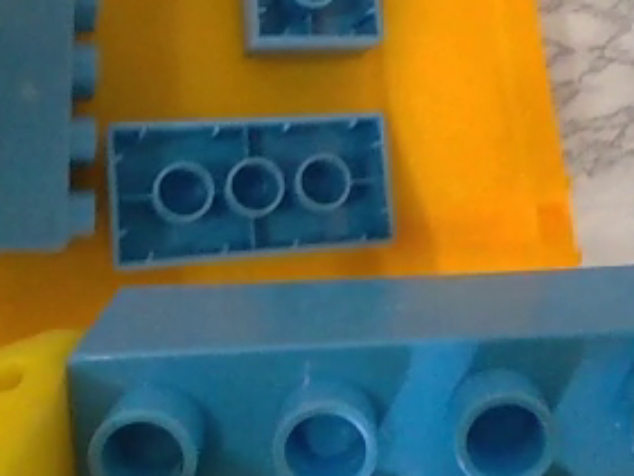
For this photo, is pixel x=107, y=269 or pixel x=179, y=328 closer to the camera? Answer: Pixel x=179, y=328
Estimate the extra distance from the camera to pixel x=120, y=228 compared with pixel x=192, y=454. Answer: 11.6 cm
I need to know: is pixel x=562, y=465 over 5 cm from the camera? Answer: Yes
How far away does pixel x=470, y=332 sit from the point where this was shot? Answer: 8.1 cm
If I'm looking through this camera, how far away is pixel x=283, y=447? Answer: 8.0 cm
